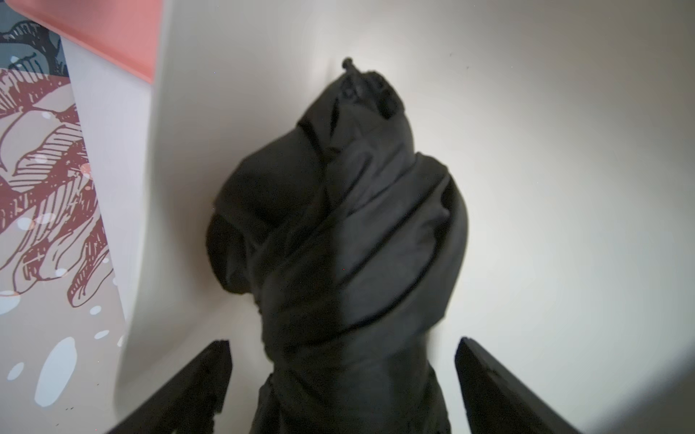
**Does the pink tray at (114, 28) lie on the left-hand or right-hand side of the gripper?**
Left.

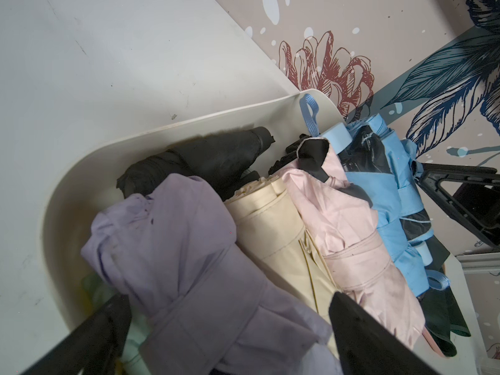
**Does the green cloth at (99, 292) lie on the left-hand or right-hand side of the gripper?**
Left.

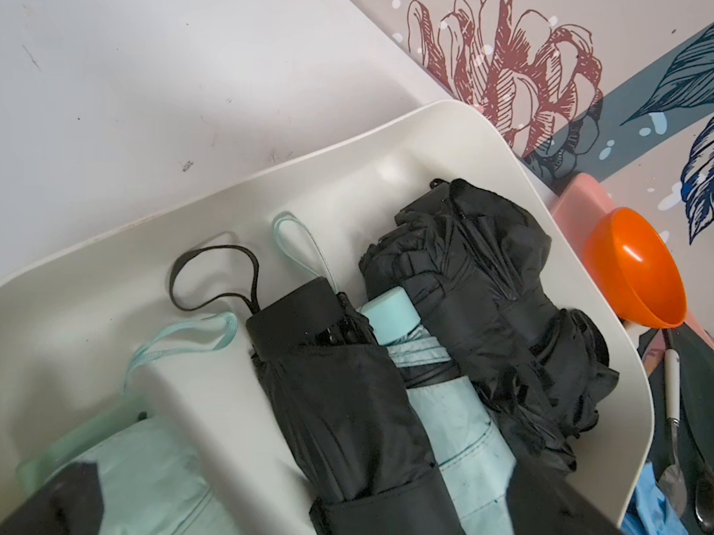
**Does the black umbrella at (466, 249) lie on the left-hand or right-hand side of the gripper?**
Right.

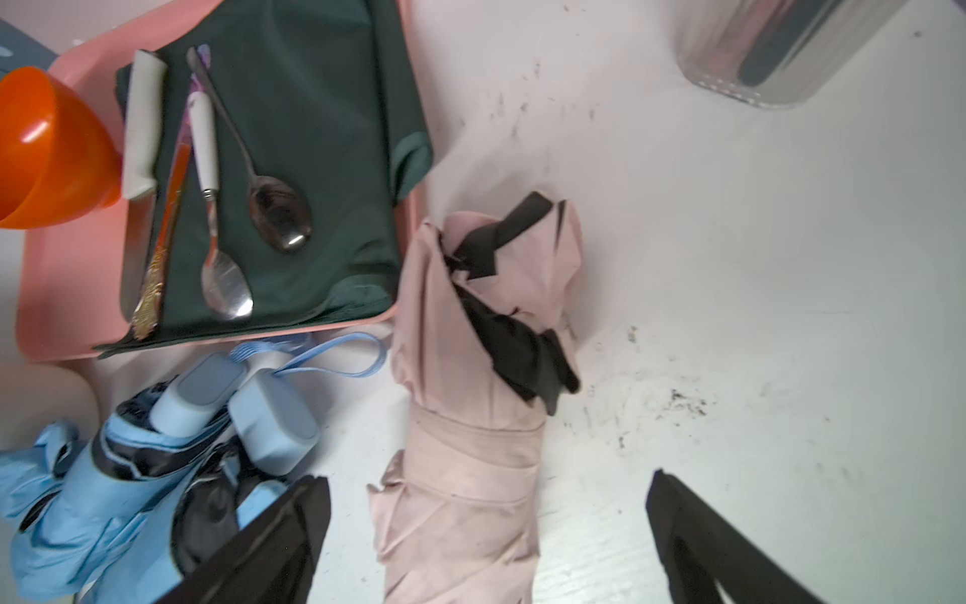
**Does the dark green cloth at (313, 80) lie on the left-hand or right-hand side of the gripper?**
Left.

